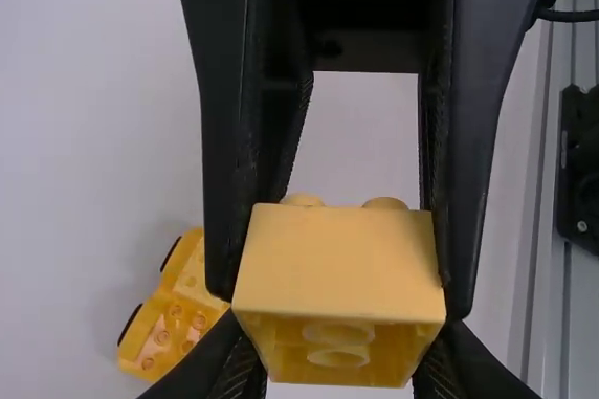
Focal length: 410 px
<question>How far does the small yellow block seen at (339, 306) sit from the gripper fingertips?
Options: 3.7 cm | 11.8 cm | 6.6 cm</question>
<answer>3.7 cm</answer>
